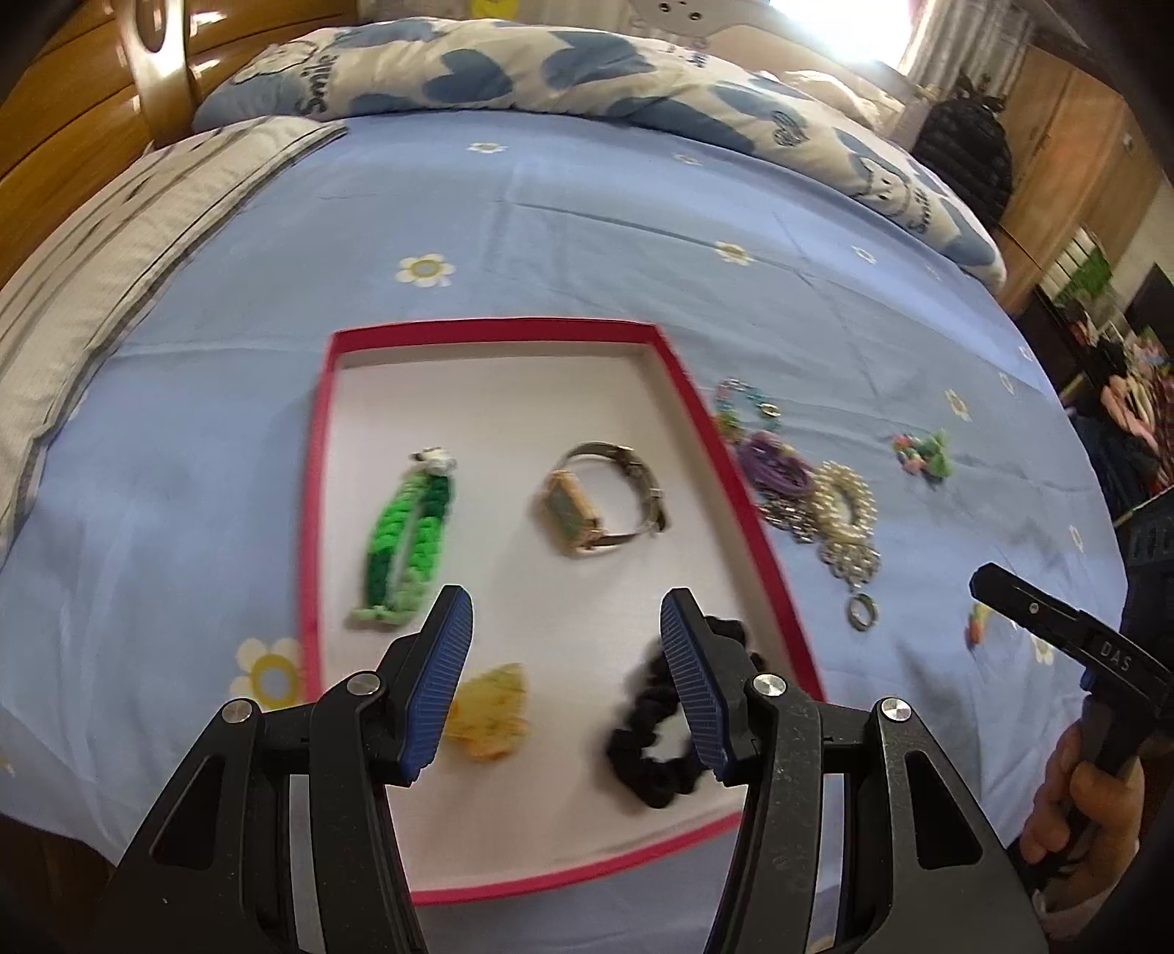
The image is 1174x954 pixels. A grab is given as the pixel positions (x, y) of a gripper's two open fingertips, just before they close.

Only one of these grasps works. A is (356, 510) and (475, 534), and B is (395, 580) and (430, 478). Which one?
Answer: A

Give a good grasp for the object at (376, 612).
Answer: [[359, 524], [465, 545]]

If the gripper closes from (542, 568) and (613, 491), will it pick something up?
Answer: Yes

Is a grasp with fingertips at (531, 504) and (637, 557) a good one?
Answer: No

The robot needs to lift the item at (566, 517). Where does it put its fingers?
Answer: [[554, 561], [599, 491]]

